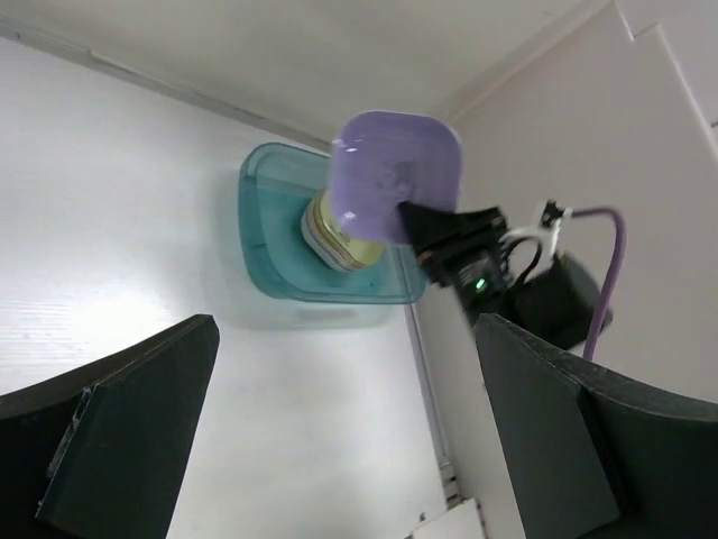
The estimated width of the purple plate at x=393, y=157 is 14.5 cm.
